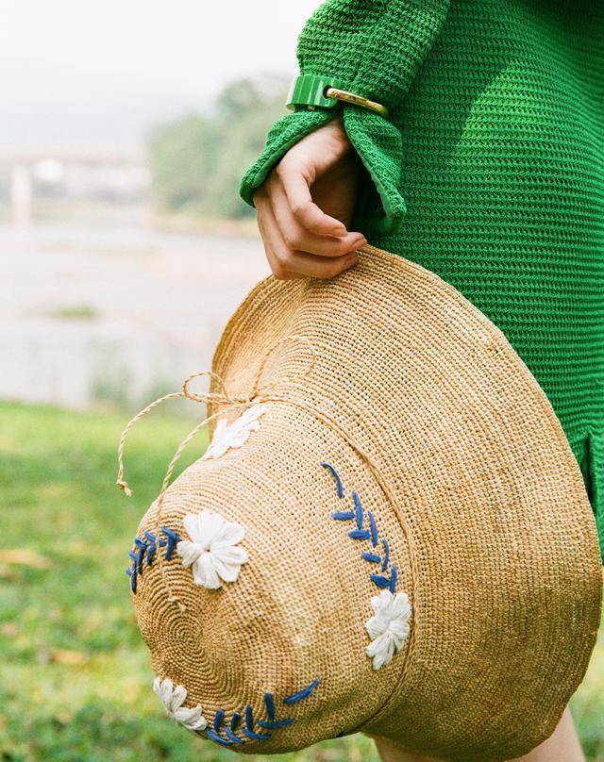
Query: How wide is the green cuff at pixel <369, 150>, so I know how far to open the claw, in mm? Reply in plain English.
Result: To fit around the green cuff at pixel <369, 150>, the fingers should spread 102 millimeters.
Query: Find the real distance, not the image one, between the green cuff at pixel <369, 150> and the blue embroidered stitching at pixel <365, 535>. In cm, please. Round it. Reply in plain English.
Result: The green cuff at pixel <369, 150> and the blue embroidered stitching at pixel <365, 535> sit about 28 centimeters from each other.
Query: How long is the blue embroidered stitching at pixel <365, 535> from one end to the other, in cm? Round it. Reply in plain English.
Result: Based on the photo, the length of the blue embroidered stitching at pixel <365, 535> is estimated at 10 centimeters.
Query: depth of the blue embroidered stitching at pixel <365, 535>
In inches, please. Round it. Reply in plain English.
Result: The blue embroidered stitching at pixel <365, 535> has a depth from the camera of 39 inches.
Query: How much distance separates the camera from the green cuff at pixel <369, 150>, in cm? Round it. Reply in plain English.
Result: The distance between the lens and the green cuff at pixel <369, 150> is 105 centimeters.
